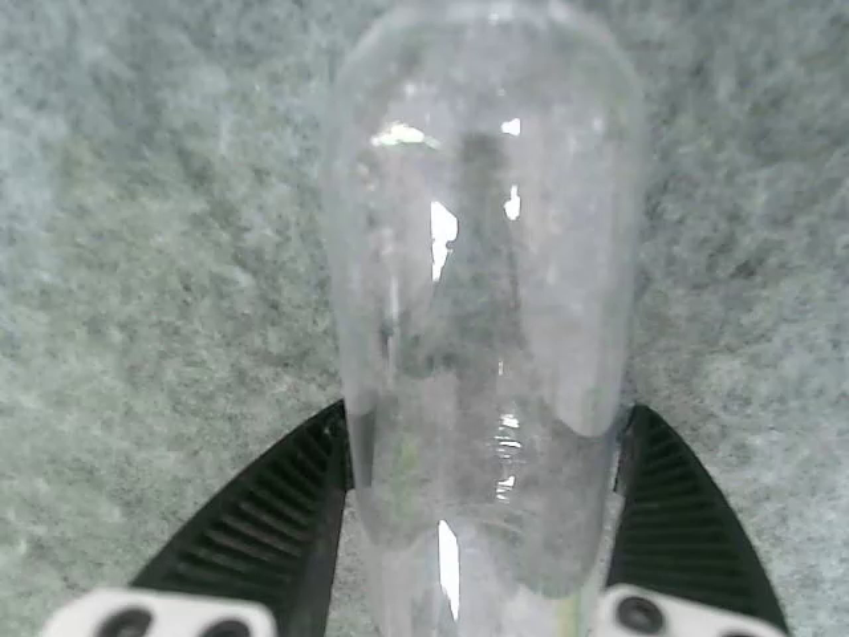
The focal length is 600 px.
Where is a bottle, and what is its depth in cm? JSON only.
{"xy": [484, 151], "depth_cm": 9.5}
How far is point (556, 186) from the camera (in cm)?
9.7
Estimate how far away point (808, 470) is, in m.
0.129
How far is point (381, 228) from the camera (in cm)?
10.1
